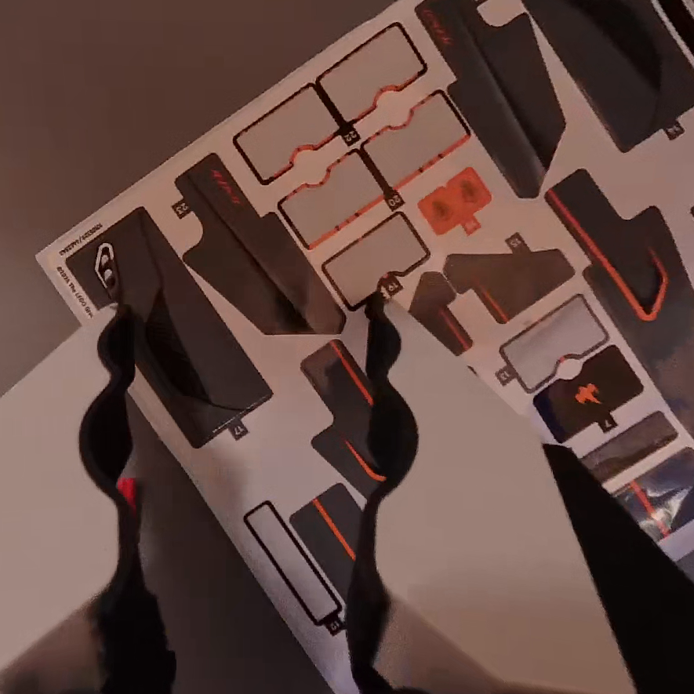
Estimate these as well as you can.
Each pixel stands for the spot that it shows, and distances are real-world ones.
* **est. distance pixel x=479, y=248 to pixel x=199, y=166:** 7 centimeters.
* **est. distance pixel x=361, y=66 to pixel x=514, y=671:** 14 centimeters.
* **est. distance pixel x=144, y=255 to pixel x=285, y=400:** 5 centimeters.
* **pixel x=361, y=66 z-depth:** 16 centimeters.
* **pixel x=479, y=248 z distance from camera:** 16 centimeters.
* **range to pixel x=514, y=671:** 7 centimeters.
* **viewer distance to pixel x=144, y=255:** 15 centimeters.
